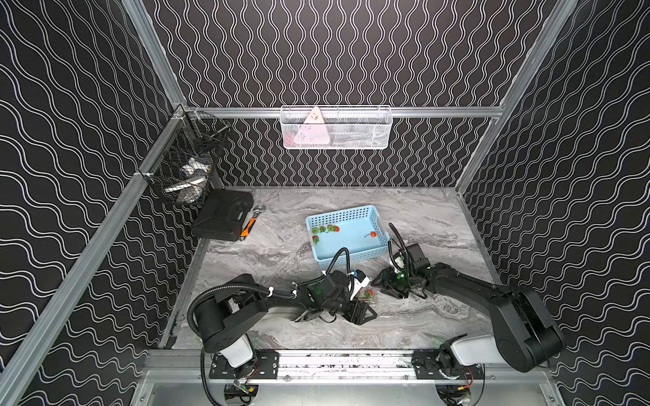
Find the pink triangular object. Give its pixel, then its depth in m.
(314, 130), 0.875 m
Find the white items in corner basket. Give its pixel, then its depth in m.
(195, 174), 0.882 m
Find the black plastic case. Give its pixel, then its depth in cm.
(222, 215), 105.1 cm
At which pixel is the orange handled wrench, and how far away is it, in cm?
(258, 209), 112.5 cm
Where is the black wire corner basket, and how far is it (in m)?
(188, 151), 1.020 m
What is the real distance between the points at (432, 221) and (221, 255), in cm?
89.3
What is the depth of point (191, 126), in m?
0.963
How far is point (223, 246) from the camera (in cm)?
101.9
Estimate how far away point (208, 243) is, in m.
1.032
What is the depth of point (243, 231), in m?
1.053
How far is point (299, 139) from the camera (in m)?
0.907
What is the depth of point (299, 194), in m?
1.197
